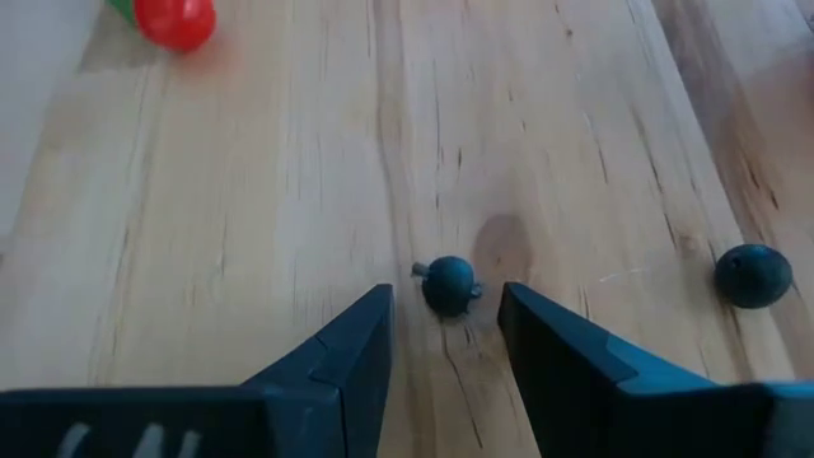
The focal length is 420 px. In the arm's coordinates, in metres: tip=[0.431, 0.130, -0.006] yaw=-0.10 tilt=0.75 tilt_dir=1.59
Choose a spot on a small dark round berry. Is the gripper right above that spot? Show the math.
Small dark round berry: pixel (753, 269)
Where the gripper would land: (458, 301)
Offset right in the picture ≈ 0.071 m
Offset up in the picture ≈ 0.005 m
Picture right, in the arm's axes = (cos(yaw), sin(yaw)) = (cos(-0.10), sin(-0.10)) = (0.995, -0.100)
Picture up, in the arm's axes = (-sin(yaw), cos(yaw)) = (0.100, 0.995)
Move = offset right × picture right + offset up × picture up = 0.071 × (0.995, -0.100) + 0.005 × (0.100, 0.995) = (0.071, -0.002) m
New position = tip + move = (0.431, 0.130) + (0.071, -0.002) = (0.502, 0.128) m
Length of the move = √(0.071² + (-0.002)²) = 0.071 m
Lined up (within 0.02 m)? 0.071 ≥ 0.02, so no
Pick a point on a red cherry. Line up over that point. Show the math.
Red cherry: pixel (176, 20)
Where the gripper would land: (458, 301)
Offset right in the picture ≈ -0.091 m
Offset up in the picture ≈ 0.092 m
Picture right, in the arm's axes = (cos(yaw), sin(yaw)) = (cos(-0.10), sin(-0.10)) = (0.995, -0.100)
Picture up, in the arm's axes = (-sin(yaw), cos(yaw)) = (0.100, 0.995)
Move = offset right × picture right + offset up × picture up = -0.091 × (0.995, -0.100) + 0.092 × (0.100, 0.995) = (-0.081, 0.101) m
New position = tip + move = (0.431, 0.130) + (-0.081, 0.101) = (0.350, 0.231) m
Length of the move = √((-0.081)² + 0.101²) = 0.129 m
Lined up already (within 0.02 m)? 0.129 ≥ 0.02, so no
